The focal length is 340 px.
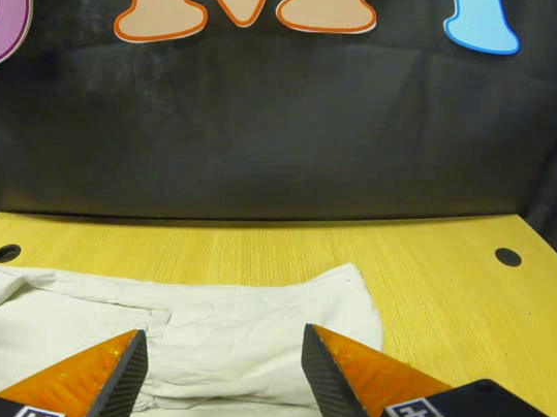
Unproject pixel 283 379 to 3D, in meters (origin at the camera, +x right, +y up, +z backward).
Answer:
(0.012, -0.185, -0.279)

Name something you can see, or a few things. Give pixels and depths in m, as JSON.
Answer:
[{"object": "trousers", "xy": [177, 332], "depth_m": 0.341}]

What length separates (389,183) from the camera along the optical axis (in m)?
0.525

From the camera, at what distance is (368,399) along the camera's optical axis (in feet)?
0.301

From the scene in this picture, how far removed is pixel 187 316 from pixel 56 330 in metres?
0.171

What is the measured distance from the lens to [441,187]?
1.772 feet

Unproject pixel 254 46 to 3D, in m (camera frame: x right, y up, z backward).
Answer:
(-0.023, 0.239, -0.384)

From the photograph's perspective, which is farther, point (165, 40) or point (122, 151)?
point (122, 151)

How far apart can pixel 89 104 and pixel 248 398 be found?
47.6 centimetres

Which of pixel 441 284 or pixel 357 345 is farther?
pixel 441 284

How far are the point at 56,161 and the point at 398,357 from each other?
59.8 centimetres

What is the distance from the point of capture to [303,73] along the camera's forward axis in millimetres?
414

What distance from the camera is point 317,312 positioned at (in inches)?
14.45

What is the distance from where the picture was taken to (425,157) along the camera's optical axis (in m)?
0.503

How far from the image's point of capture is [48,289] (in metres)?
0.372

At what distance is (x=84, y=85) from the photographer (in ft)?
1.254

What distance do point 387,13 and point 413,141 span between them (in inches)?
8.88

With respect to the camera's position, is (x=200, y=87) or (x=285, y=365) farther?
(x=200, y=87)
